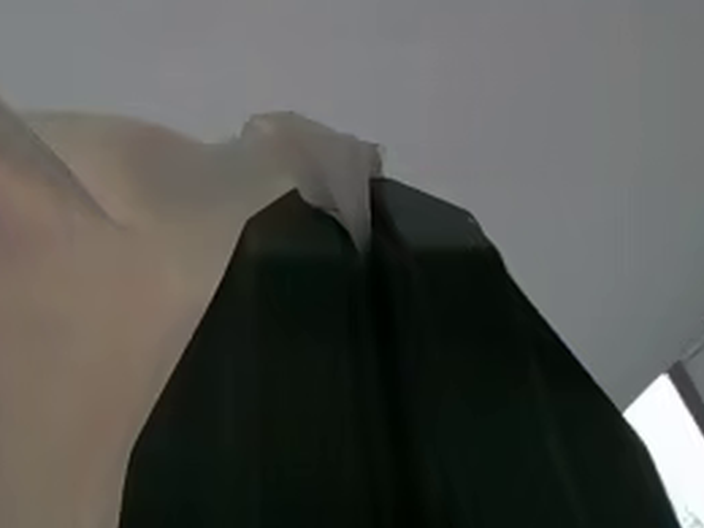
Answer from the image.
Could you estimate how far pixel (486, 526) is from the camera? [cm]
6.4 centimetres
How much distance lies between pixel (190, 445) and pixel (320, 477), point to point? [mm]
9 millimetres
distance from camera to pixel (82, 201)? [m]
0.116 metres
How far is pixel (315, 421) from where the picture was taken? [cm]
6.9 centimetres
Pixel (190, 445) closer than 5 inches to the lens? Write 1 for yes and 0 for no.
1
